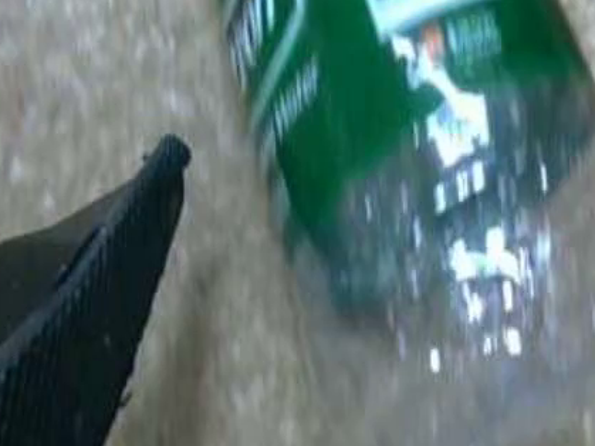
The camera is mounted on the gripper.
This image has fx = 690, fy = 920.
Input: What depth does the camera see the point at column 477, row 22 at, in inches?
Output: 3.9 inches
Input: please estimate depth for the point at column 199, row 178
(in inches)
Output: 6.1 inches
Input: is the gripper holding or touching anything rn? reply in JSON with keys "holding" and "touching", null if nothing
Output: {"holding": null, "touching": null}
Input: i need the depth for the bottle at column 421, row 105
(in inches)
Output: 3.8 inches
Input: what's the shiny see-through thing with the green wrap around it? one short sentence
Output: It's a clear plastic bottle with a green label.
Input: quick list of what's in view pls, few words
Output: clear bottle with green label, black gripper finger, speckled tan surface
